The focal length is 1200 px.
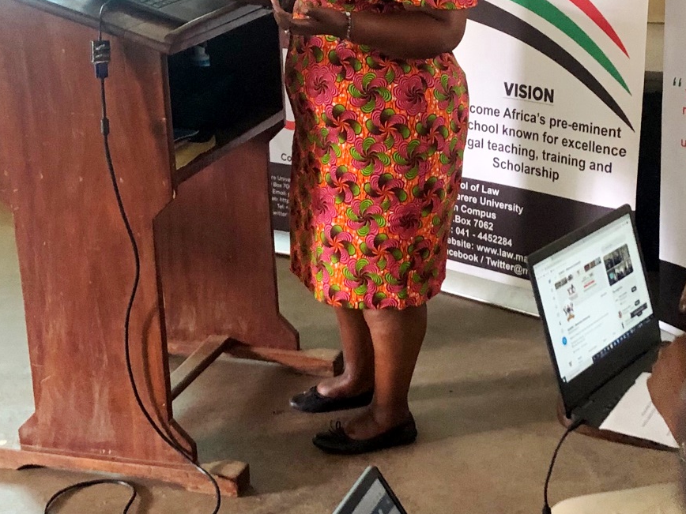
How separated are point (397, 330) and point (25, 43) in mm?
1026

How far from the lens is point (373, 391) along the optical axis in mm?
3088

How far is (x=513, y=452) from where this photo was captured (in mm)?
2858

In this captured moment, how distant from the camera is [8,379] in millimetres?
3310

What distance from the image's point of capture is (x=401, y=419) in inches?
114

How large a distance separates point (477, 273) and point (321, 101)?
3.99 feet

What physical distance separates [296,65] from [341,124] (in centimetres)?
18

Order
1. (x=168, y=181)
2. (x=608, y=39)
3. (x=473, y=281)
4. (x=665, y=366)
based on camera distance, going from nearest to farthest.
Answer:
(x=665, y=366), (x=168, y=181), (x=608, y=39), (x=473, y=281)

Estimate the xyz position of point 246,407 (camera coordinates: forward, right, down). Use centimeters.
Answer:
(311, -24, 39)

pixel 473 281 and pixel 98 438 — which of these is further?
pixel 473 281

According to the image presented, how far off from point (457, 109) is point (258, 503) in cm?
98

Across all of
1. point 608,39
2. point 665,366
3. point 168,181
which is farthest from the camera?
point 608,39

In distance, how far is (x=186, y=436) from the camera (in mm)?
2762

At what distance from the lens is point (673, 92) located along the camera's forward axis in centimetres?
309

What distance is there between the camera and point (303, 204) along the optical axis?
2.79m

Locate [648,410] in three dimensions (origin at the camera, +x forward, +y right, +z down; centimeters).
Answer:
(173, 44, 22)

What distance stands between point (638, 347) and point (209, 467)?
1.14m

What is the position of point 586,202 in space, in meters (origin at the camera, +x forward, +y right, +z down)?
(3.35, 0.69, -0.15)

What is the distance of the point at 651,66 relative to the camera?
3.55 meters

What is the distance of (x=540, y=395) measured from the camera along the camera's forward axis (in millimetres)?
3142

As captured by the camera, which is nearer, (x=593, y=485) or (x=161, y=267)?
(x=593, y=485)

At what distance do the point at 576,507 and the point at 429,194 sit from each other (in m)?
1.04

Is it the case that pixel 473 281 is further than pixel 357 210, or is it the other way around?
pixel 473 281
